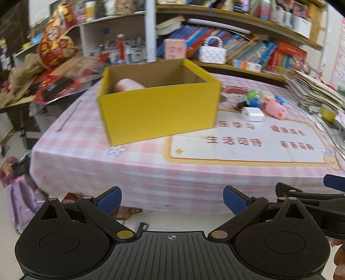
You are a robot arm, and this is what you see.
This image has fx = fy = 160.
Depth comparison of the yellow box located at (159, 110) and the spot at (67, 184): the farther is the spot at (67, 184).
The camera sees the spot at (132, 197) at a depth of three hundred sixty-eight millimetres.
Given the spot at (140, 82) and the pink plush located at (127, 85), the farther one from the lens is the spot at (140, 82).
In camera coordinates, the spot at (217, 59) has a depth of six hundred seventy-four millimetres.
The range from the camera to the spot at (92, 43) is seven hundred thirty-eight millimetres.
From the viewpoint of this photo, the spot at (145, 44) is eight hundred three millimetres away.
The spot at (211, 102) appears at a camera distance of three hundred twenty-one millimetres.
